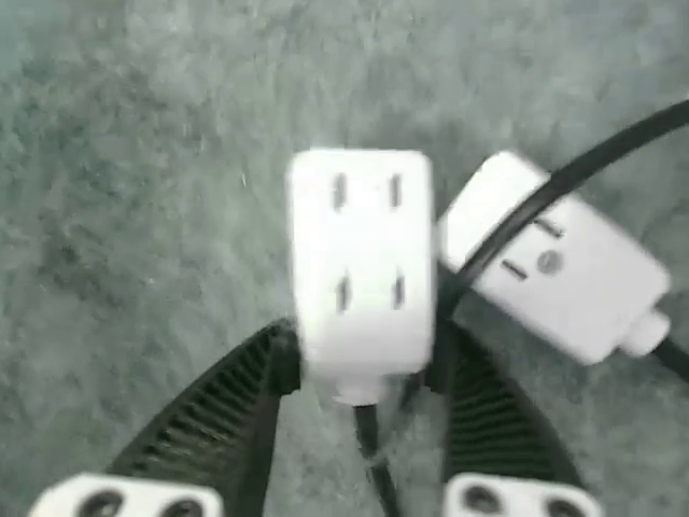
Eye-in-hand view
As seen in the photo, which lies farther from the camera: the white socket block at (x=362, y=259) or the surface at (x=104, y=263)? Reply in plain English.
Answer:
Seen from the camera, of the white socket block at (x=362, y=259) and the surface at (x=104, y=263) the further one is the surface at (x=104, y=263).
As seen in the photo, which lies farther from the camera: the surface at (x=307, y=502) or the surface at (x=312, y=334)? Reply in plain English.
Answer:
Seen from the camera, of the surface at (x=307, y=502) and the surface at (x=312, y=334) the further one is the surface at (x=307, y=502).
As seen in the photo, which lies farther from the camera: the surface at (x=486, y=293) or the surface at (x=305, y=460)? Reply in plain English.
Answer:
Seen from the camera, of the surface at (x=486, y=293) and the surface at (x=305, y=460) the further one is the surface at (x=305, y=460).
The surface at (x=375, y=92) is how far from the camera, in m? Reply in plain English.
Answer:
In this image, the depth of the surface at (x=375, y=92) is roughly 0.130 metres.
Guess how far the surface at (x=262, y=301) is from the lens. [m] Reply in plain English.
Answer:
The surface at (x=262, y=301) appears at a camera distance of 0.138 metres.
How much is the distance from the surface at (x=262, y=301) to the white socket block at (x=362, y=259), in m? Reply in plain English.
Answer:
The distance separating the surface at (x=262, y=301) and the white socket block at (x=362, y=259) is roughly 0.043 metres.
